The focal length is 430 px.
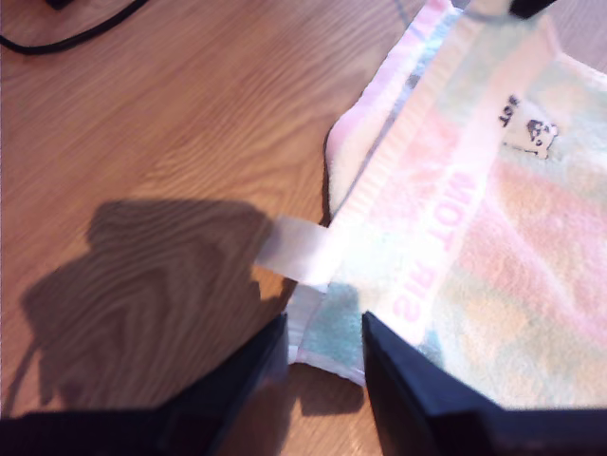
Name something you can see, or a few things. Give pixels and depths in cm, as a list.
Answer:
- tea towel (494, 266): 22.9 cm

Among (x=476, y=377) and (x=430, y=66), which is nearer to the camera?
(x=476, y=377)

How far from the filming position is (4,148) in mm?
229

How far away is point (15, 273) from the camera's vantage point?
0.210 metres

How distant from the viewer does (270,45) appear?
262 mm

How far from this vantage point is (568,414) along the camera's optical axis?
0.056m

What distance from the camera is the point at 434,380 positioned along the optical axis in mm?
89

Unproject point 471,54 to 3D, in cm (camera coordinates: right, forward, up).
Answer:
(10.0, 26.7, 11.0)

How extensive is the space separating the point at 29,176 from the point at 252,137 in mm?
118

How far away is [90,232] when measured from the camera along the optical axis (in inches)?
8.61

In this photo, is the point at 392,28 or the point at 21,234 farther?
the point at 392,28

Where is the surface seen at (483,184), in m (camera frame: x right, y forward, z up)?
(0.097, 0.242, 0.027)

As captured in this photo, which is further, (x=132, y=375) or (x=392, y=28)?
(x=392, y=28)

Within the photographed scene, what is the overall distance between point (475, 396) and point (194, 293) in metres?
0.158

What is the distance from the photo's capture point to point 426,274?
0.713ft

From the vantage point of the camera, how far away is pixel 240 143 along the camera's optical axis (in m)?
0.240

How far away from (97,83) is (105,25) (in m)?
0.040

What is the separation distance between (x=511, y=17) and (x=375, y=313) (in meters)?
0.216
